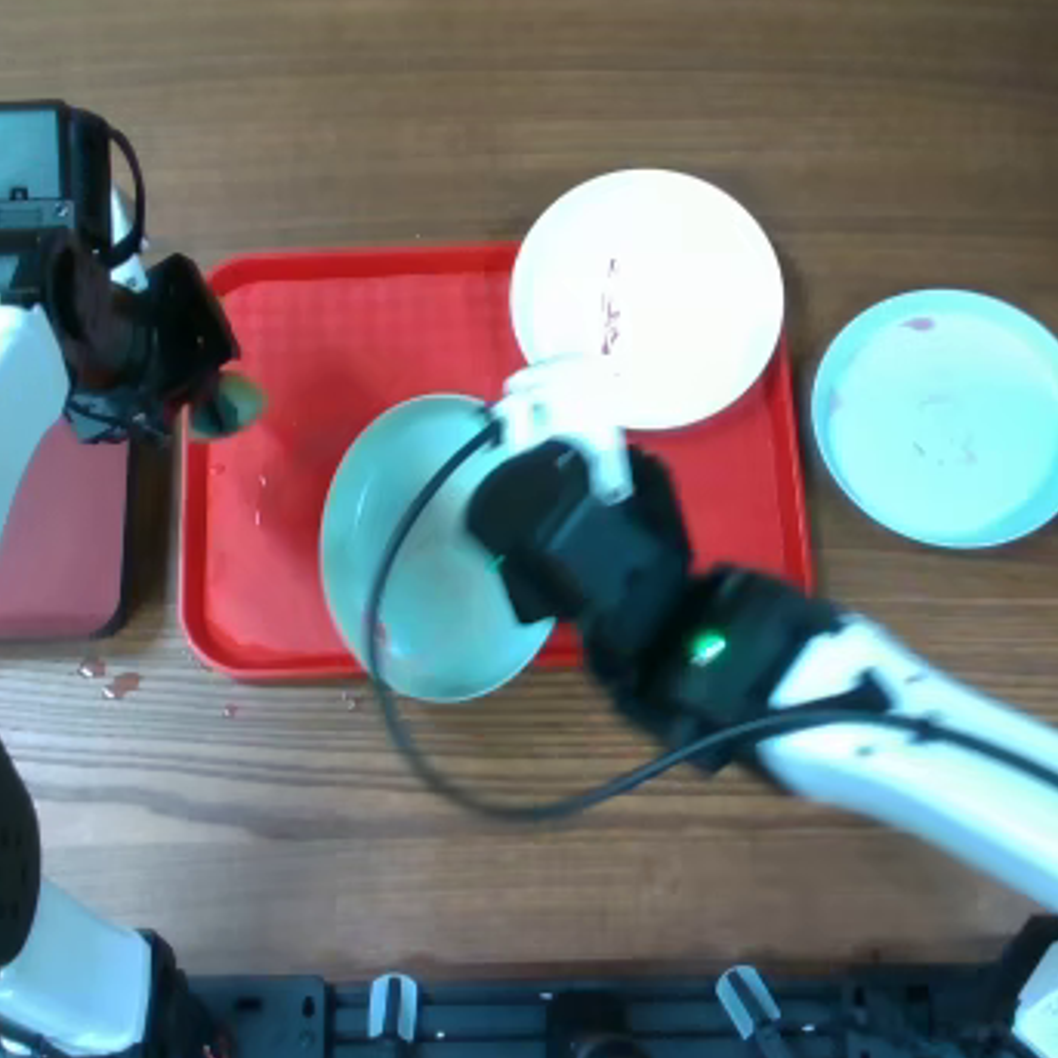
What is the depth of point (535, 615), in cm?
72.6
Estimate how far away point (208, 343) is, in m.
0.754
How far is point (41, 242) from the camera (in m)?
0.587
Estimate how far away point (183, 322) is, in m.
0.757
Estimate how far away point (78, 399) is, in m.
0.767
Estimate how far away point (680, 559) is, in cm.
59.8
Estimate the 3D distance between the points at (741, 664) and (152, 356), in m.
0.356
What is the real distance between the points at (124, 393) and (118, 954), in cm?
28.0
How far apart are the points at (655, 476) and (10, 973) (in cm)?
36.7
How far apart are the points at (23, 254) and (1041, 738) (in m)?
0.438
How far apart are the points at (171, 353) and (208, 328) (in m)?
0.024
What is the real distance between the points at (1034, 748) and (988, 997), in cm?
28.4
